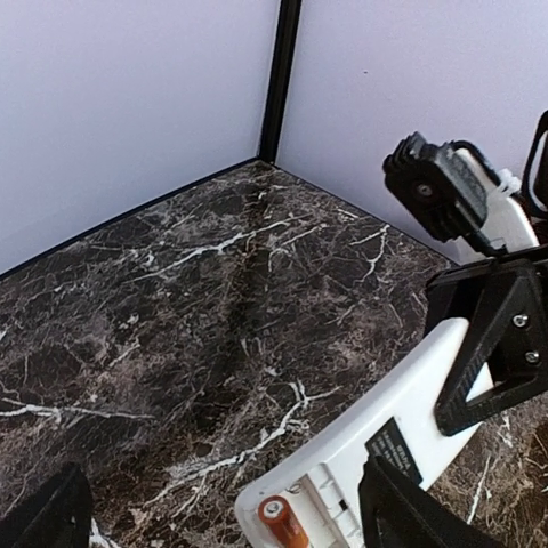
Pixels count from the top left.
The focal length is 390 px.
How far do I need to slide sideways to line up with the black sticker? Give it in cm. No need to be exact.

6 right

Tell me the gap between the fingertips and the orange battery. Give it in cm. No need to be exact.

3

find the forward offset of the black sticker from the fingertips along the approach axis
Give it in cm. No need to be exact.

3

